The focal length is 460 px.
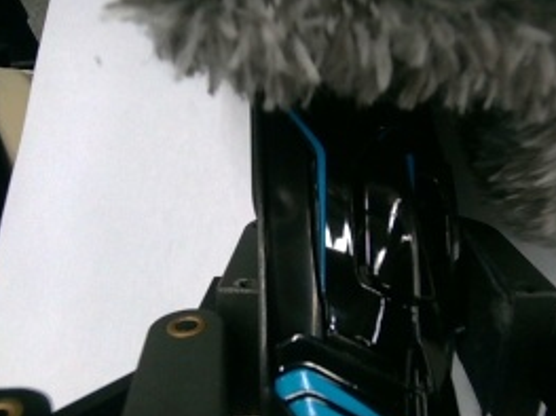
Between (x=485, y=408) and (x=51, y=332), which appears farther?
(x=51, y=332)

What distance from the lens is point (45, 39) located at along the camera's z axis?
6.67 inches

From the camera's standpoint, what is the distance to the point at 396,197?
0.074m

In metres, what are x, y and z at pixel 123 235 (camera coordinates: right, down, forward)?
(-0.045, 0.008, 0.139)

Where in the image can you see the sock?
[423,26]

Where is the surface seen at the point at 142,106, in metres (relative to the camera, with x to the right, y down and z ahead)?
(-0.044, -0.033, 0.155)

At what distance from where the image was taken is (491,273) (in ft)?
0.226

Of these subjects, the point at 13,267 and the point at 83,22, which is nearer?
the point at 13,267

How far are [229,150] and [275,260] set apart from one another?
0.078 meters

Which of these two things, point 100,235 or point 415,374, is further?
point 100,235

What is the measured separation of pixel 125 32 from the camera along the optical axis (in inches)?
6.56

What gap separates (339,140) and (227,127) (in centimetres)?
7.7

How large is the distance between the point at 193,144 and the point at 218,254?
3.7 cm

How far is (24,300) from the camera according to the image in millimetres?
136

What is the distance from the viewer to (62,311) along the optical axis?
133 millimetres

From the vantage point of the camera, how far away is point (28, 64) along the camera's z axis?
1.046ft

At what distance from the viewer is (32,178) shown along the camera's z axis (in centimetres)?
15.0
